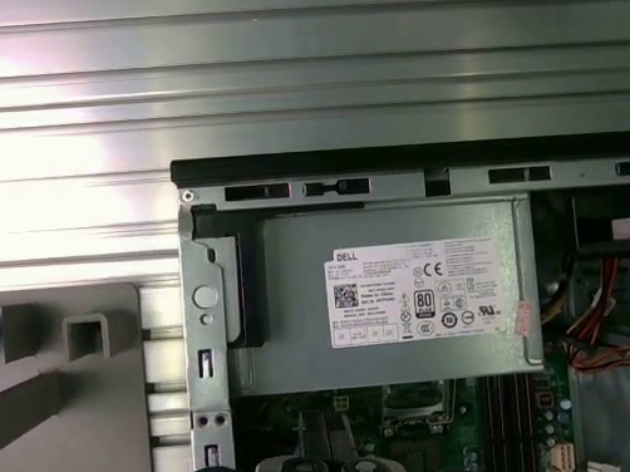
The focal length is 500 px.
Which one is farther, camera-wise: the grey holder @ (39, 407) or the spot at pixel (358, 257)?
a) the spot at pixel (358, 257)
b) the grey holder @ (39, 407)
b

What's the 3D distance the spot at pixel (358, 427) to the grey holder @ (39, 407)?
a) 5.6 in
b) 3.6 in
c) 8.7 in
c

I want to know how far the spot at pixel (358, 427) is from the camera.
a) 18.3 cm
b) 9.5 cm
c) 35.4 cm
c

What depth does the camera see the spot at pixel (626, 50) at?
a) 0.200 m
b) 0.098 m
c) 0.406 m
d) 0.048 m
c

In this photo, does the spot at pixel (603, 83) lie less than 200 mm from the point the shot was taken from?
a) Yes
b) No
b

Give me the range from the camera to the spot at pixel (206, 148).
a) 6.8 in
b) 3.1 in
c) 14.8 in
c

